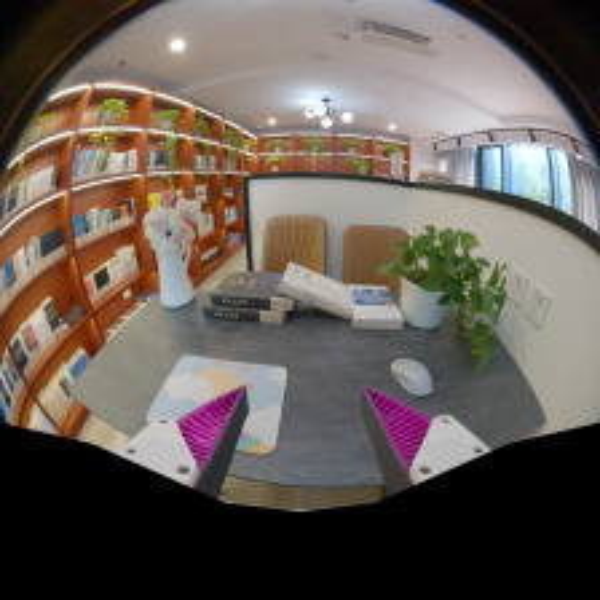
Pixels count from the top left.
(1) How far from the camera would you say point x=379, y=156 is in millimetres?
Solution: about 3817 millimetres
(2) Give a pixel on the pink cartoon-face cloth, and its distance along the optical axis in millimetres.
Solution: no pink cartoon-face cloth in view
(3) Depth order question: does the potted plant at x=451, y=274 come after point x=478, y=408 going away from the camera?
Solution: yes
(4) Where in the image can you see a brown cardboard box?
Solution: brown cardboard box not visible
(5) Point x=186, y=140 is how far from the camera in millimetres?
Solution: about 1902 millimetres
